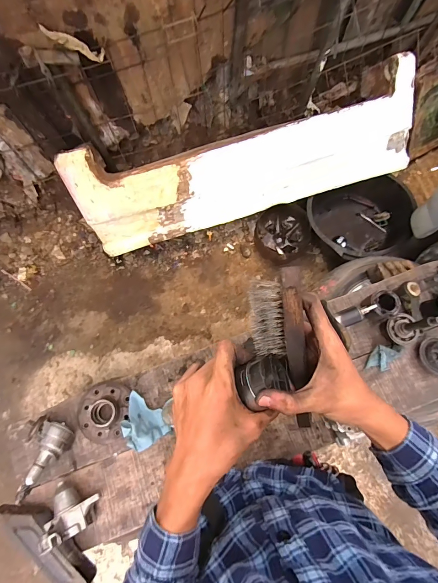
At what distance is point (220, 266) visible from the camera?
1.462 metres

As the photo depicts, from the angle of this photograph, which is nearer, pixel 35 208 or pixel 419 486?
pixel 419 486

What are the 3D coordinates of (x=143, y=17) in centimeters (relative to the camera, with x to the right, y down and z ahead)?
(-20.7, -75.0, 89.1)

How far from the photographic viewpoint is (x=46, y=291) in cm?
143.1

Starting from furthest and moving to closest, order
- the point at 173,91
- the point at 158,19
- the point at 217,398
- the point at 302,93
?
the point at 302,93 > the point at 173,91 > the point at 158,19 > the point at 217,398

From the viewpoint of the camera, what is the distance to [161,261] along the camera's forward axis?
145.7cm

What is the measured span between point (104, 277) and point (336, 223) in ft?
3.593

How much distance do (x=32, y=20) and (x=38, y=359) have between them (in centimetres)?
113.8

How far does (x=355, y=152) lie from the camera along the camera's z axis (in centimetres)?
133.7

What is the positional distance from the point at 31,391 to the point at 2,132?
0.947m

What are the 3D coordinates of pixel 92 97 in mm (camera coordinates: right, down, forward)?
(-417, -641, 1072)

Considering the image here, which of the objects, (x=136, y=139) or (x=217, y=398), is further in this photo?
(x=136, y=139)

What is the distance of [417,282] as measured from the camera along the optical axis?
2.940 feet

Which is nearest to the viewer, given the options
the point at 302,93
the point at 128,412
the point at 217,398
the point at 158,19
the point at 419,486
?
the point at 217,398

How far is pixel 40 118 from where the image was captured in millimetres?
1068

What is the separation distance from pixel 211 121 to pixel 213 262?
0.620 metres

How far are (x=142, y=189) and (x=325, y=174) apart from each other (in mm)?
764

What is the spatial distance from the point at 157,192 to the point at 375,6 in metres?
1.024

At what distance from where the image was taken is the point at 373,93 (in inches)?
51.51

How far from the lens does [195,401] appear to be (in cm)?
29.6

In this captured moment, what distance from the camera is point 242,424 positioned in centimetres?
29.8

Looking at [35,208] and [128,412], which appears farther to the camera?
[35,208]

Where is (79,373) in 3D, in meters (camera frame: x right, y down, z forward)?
(-0.567, 0.333, 1.313)
